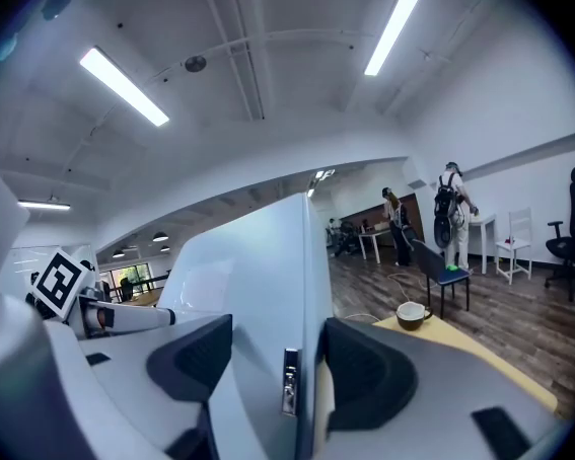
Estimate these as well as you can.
Q1. Where in the image can you see the cup?
A1. 411,313

Q2. what is distance of pixel 232,108 to the camera
In m, please. Just the number.
A2. 2.36

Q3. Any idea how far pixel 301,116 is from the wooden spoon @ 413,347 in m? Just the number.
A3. wooden spoon not found

Q4. how far away is pixel 147,202 from the camera in this shot
In m, please. Just the number.
A4. 2.57

